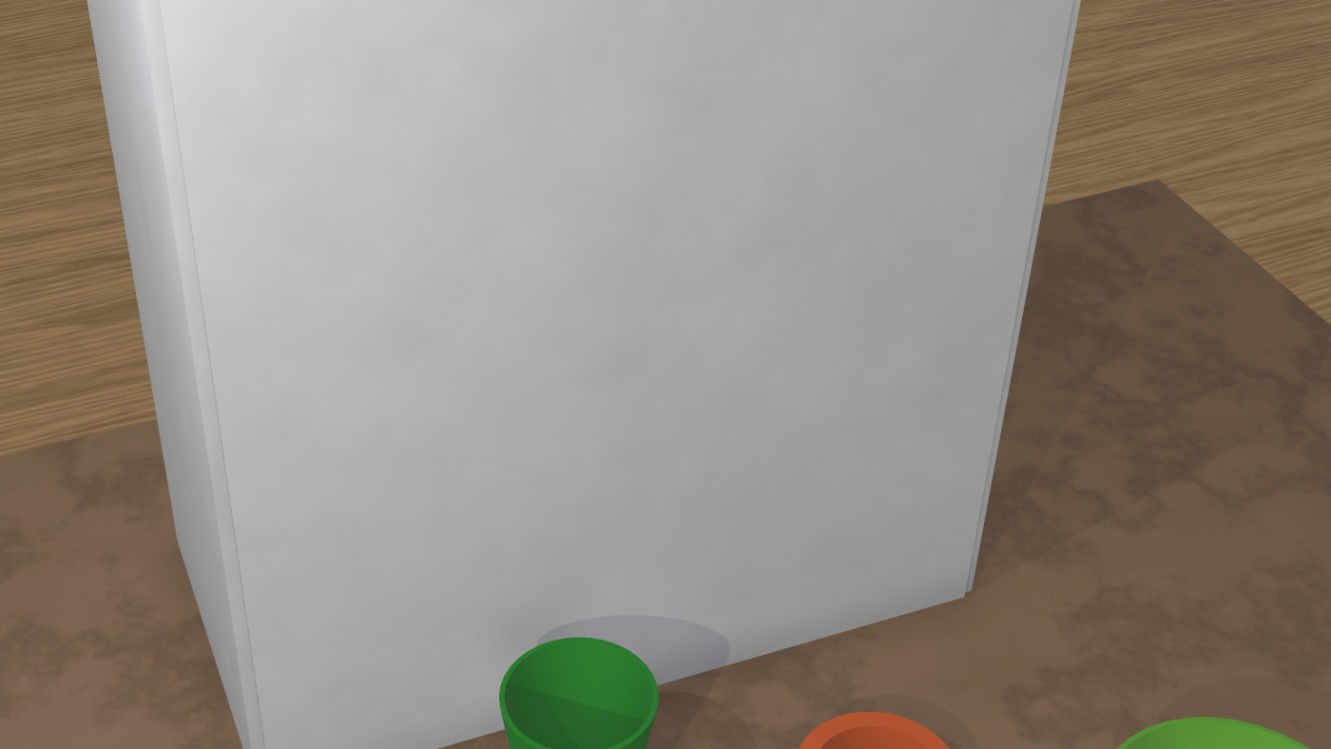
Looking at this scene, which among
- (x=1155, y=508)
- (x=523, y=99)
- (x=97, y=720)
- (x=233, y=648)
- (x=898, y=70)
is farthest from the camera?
(x=1155, y=508)

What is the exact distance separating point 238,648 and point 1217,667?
2.025 feet

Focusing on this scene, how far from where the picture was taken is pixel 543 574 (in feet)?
3.643

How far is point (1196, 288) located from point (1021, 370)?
0.645 ft

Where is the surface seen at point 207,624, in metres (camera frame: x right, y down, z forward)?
(-0.287, 0.157, 1.208)

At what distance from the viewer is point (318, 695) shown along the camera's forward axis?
1097 mm

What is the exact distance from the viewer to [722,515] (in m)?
1.140

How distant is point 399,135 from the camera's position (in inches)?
35.34

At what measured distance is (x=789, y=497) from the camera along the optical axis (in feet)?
3.787

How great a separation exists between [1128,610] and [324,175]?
65.1 cm

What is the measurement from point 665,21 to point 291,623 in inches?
15.39

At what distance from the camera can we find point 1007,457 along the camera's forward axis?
4.577 feet

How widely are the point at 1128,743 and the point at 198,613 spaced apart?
0.587 meters

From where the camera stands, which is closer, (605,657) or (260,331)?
(260,331)

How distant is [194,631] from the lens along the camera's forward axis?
1233 mm

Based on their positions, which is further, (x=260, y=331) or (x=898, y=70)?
(x=898, y=70)

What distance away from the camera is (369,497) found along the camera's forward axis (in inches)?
40.28

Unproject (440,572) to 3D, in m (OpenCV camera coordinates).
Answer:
(-0.125, 0.111, 1.077)

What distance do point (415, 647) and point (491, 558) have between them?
7.2 centimetres

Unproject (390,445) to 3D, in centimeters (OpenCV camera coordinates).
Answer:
(-14.4, 3.7, 100.7)

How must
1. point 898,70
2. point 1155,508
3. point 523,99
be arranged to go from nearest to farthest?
point 523,99, point 898,70, point 1155,508

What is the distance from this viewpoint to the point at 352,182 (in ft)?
2.961
